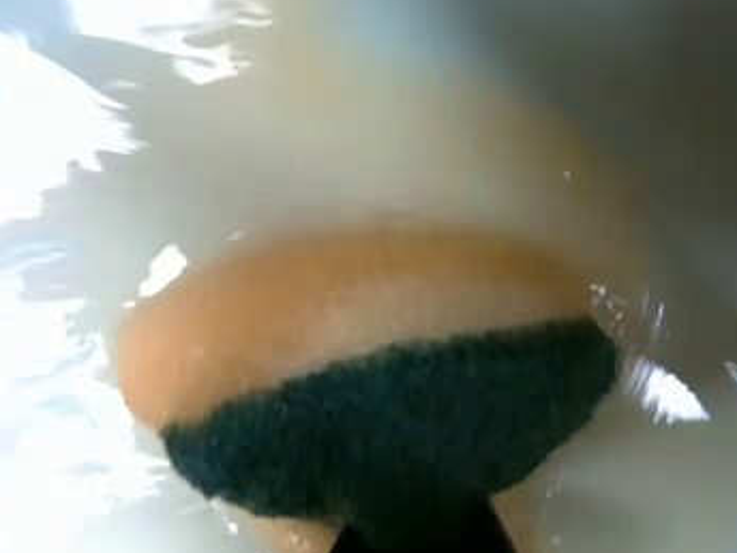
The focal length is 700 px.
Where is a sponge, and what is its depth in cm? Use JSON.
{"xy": [382, 412], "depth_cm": 8.9}
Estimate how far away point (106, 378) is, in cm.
9.2
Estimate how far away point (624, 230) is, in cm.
9.0
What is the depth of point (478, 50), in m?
0.080
